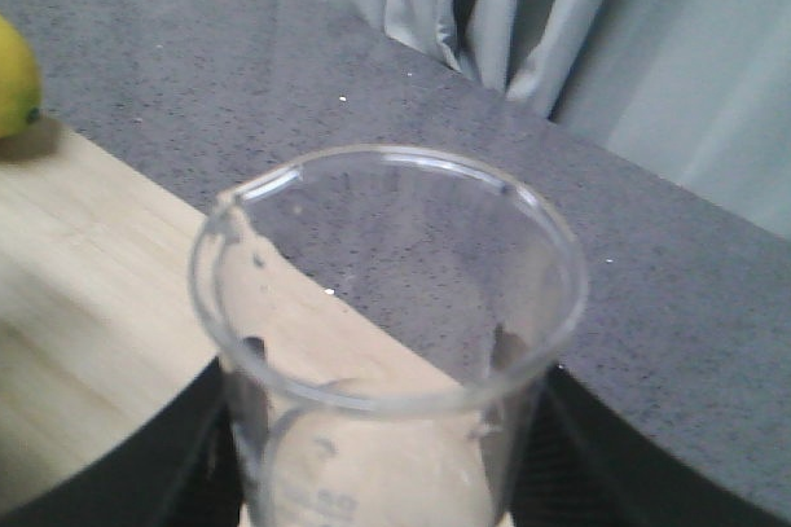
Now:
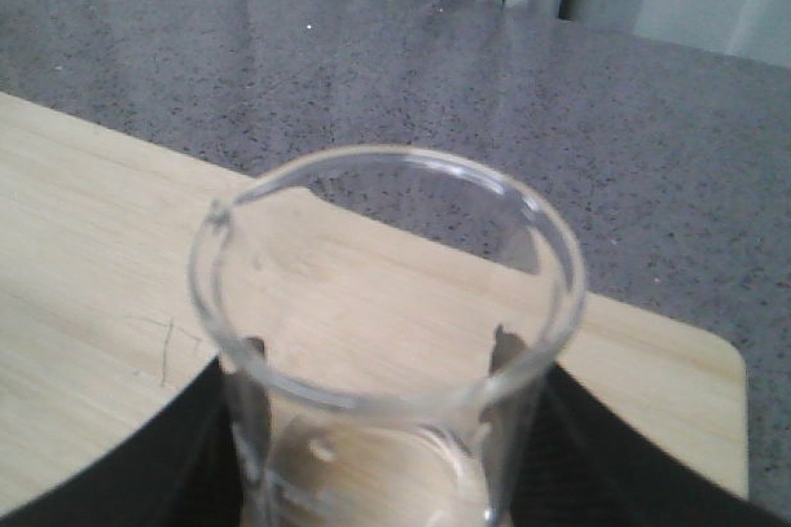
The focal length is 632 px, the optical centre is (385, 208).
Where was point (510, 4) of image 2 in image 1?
[510, 98]
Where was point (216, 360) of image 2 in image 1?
on the gripper
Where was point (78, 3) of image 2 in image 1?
[142, 35]
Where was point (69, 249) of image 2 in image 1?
[181, 339]
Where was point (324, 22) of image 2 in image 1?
[354, 94]
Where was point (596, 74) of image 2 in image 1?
[569, 191]
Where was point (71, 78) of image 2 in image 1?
[146, 131]
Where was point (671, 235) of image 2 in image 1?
[600, 367]
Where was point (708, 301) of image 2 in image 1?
hidden
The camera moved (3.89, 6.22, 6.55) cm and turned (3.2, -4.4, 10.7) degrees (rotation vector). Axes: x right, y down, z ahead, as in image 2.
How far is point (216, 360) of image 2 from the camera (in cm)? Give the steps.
Match in image 1: it moves with the camera, so can't triangulate
Estimated depth ~ 10.3 cm
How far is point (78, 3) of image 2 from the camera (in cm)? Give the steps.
Match in image 1: (142, 35)
Lens distortion: small
Without the rotation = (142, 35) rotated by (-3.2, 4.4, -10.7) degrees = (175, 118)
Shift in y = 118 - 3 = 115 px
Pixels from centre = 118 - 208 = -90 px
Depth = (focal length * move down - pixels from centre * move ahead) / shift = (632 * 6.22 - (-90) * 6.55) / 115 = (3931.04 - (-589.5)) / 115 = 4520.54 / 115 = 39.3 cm
